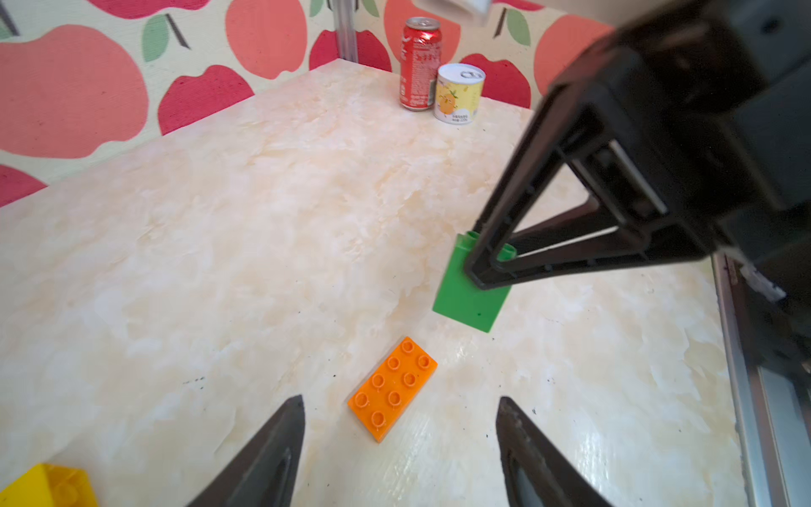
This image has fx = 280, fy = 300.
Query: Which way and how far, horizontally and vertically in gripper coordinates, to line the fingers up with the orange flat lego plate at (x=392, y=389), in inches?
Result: 0.2 to the left and 3.4 down
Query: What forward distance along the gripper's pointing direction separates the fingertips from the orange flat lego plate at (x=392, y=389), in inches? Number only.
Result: 3.0
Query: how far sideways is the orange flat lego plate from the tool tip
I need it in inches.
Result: 0.2 to the left
